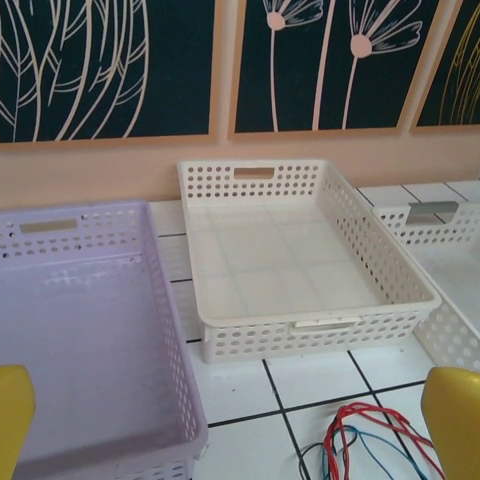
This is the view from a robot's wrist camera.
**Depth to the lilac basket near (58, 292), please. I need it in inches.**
19.1 in

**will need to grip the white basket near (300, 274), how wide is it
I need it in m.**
0.264 m

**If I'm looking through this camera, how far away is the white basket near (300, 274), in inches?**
21.4 in

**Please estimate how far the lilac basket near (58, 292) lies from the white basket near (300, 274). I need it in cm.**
31.4 cm

